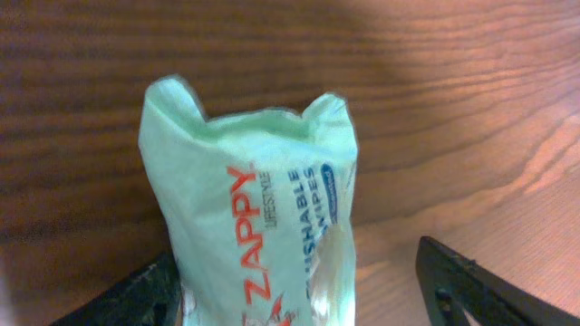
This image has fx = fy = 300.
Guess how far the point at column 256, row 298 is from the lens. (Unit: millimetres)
Roughly 75 millimetres.
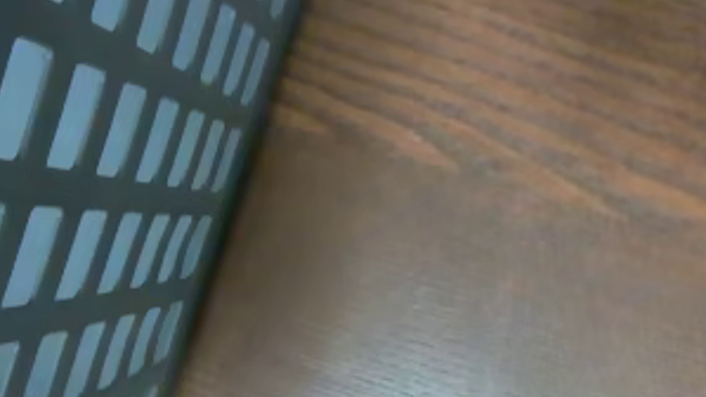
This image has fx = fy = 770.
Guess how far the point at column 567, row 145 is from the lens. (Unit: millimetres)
Roughly 338 millimetres.
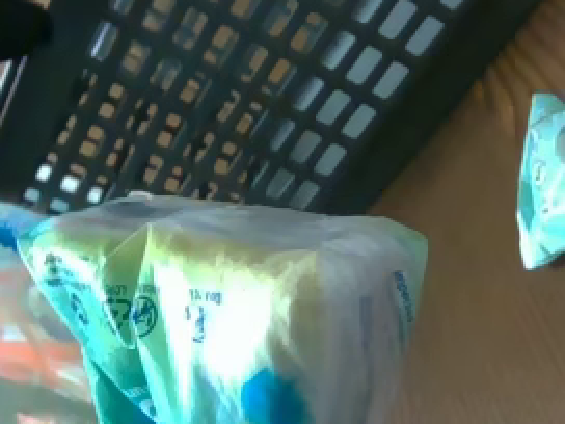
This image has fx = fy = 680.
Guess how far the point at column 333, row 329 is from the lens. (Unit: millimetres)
Roughly 68 millimetres.
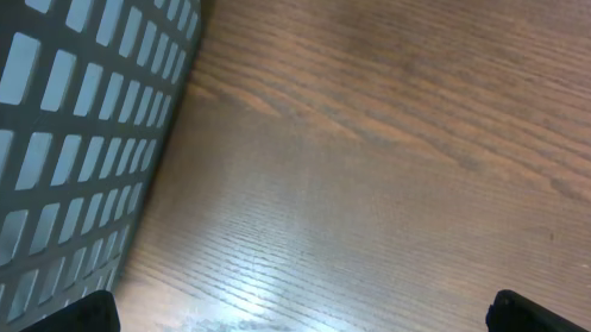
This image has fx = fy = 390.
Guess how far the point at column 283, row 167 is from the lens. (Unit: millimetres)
Roughly 351 millimetres.
